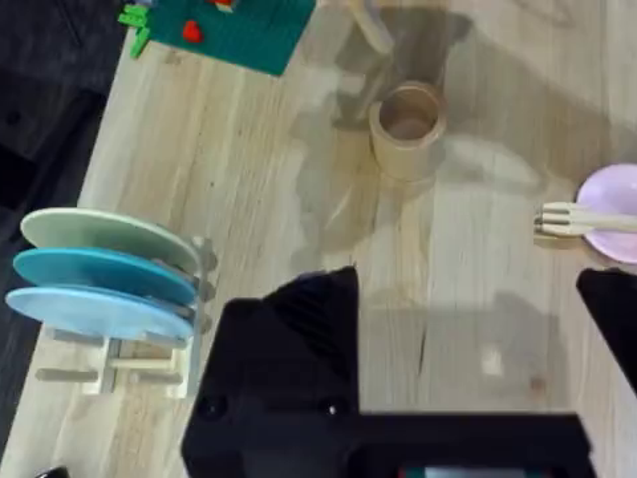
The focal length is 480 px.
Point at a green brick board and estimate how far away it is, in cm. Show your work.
Location: (226, 20)
Opposite edges: (151, 37), (299, 37)
Apparent span = 299 − 151 = 148 px
Actual span ≈ 14.7 cm
Depth = focal length × actual span ÷ apparent span = 480 × 14.7 ÷ 148 = 47.7 cm
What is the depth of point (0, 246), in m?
1.320
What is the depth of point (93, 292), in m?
0.281
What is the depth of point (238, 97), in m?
0.445
